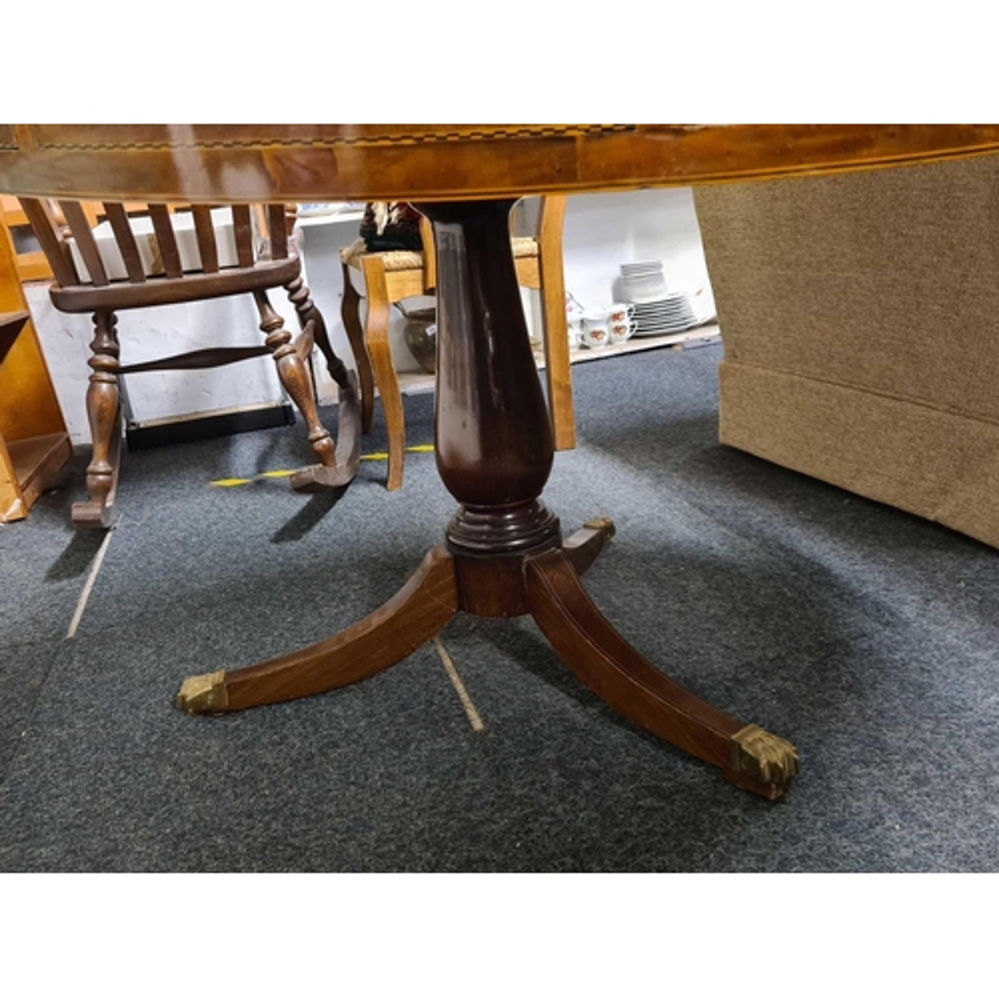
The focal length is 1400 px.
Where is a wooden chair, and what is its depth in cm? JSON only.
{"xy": [188, 278], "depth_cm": 237.6}
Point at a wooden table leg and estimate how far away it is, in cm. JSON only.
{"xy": [504, 530], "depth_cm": 177.0}
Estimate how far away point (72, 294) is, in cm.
234.2
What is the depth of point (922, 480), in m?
2.124
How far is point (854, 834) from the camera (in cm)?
158.8
